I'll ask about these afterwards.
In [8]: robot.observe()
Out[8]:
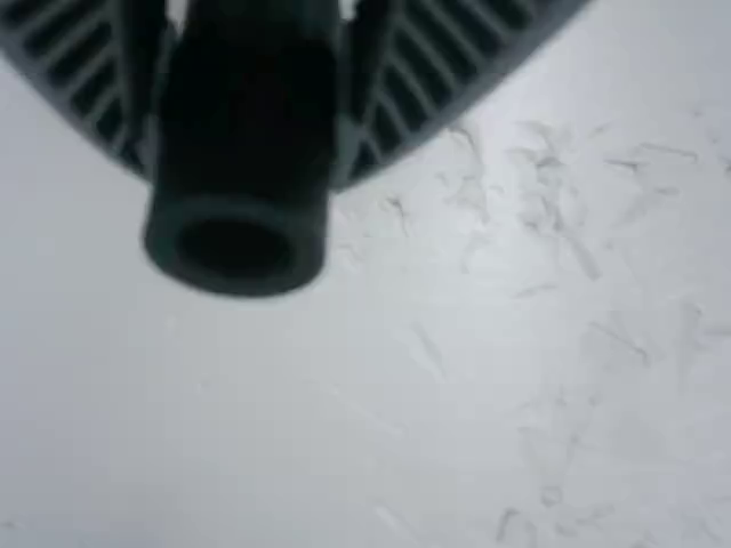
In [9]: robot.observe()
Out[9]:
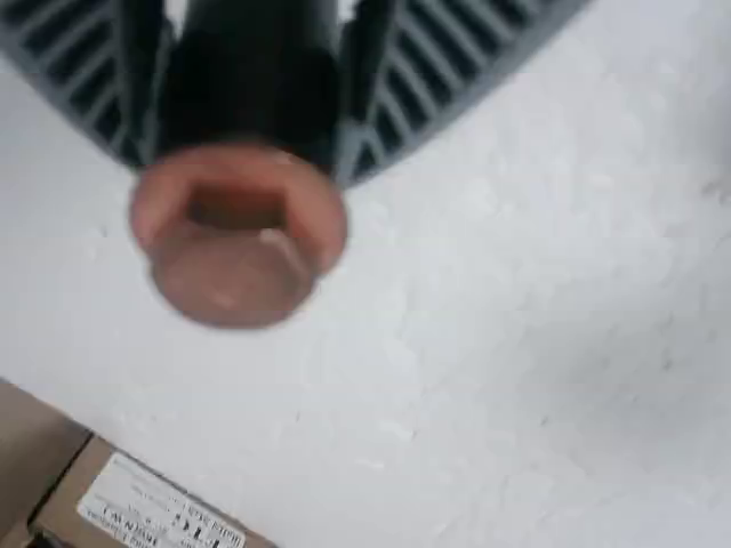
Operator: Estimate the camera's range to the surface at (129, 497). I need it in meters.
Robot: 0.245 m.
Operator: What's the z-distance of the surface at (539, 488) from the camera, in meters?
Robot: 0.241 m.
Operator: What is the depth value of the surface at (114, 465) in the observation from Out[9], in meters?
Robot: 0.254 m.
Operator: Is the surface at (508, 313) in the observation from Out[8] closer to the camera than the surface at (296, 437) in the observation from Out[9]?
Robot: Yes.
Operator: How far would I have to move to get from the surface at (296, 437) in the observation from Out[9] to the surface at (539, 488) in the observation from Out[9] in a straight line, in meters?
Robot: 0.117 m.
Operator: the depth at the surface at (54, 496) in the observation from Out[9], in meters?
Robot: 0.247 m.
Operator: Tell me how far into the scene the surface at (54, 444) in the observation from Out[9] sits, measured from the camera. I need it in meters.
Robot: 0.260 m.
